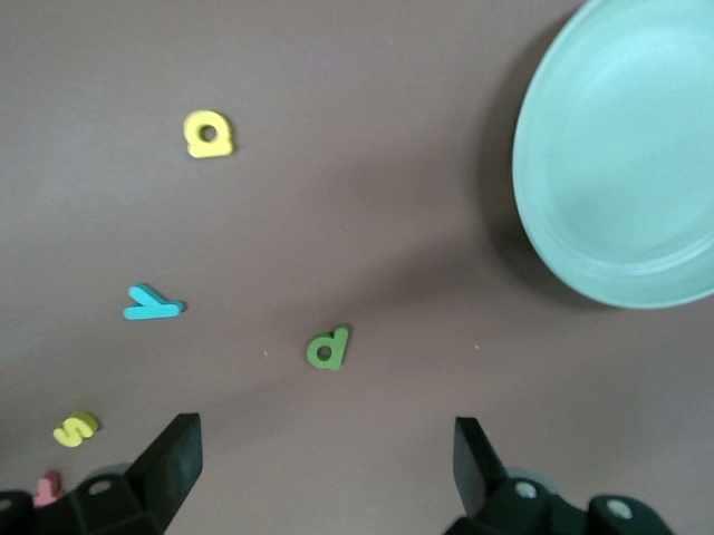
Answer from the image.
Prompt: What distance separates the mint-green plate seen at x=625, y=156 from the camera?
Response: approx. 26.9 centimeters

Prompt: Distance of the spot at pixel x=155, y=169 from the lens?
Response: approx. 25.8 centimeters

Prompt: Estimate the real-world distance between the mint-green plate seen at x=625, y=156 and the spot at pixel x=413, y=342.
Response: approx. 18.1 centimeters

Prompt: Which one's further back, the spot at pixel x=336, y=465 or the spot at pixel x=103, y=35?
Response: the spot at pixel x=336, y=465

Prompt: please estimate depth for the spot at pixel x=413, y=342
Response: approx. 30.2 centimeters

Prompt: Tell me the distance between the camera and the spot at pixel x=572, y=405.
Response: approx. 32.6 centimeters

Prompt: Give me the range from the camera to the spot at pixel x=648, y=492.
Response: approx. 35.5 centimeters

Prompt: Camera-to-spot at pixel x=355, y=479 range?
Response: approx. 33.4 centimeters

